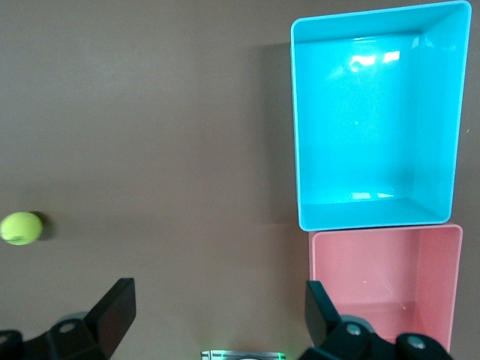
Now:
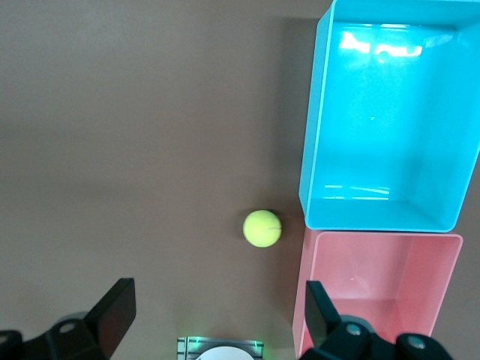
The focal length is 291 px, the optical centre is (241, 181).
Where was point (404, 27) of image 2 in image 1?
[371, 38]
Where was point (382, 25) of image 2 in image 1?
[350, 40]
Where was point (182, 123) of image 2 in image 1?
[184, 148]
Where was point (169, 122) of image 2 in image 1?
[173, 148]
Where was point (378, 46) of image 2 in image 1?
[350, 58]
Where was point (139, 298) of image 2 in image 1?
[162, 314]
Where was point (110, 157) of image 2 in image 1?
[126, 184]
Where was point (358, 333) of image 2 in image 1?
on the gripper
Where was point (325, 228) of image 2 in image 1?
[320, 229]
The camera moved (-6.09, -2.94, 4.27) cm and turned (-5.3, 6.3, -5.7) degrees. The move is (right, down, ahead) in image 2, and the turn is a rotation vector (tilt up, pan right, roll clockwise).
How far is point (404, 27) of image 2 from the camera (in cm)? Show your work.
In image 1: (371, 38)
Lens distortion: small
With the camera's turn undone = (371, 38) rotated by (5.3, -6.3, 5.7) degrees = (354, 23)
Shift in x = 354 − 404 = -50 px
Pixels from centre = 354 − 241 = 113 px
Depth = (focal length × move right − pixels from centre × move ahead) ÷ shift = (291 × (-6.09) − 113 × 4.27) ÷ (-50) = (-1772.19 − 482.51) ÷ (-50) = -2254.7 ÷ (-50) = 45.1 cm
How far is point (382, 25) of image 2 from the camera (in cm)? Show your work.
In image 1: (350, 40)
Lens distortion: small
With the camera's turn undone = (350, 40) rotated by (5.3, -6.3, 5.7) degrees = (334, 22)
Shift in x = 334 − 382 = -48 px
Pixels from centre = 334 − 241 = 93 px
Depth = (focal length × move right − pixels from centre × move ahead) ÷ shift = (291 × (-6.09) − 93 × 4.27) ÷ (-48) = (-1772.19 − 397.11) ÷ (-48) = -2169.3 ÷ (-48) = 45.2 cm
